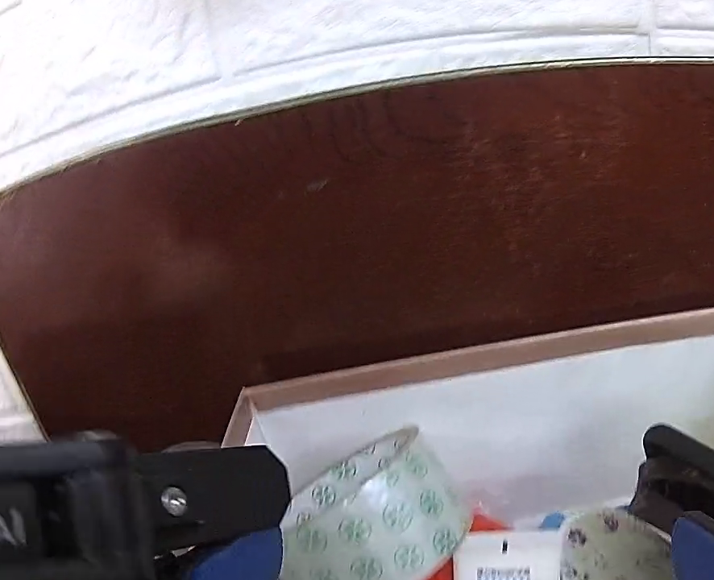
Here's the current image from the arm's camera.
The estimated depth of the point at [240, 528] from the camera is 11.8 cm.
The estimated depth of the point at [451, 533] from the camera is 22.4 cm.
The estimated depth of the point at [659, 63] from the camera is 22.7 cm.
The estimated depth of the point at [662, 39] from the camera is 24.6 cm.
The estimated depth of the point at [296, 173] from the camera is 26.4 cm.
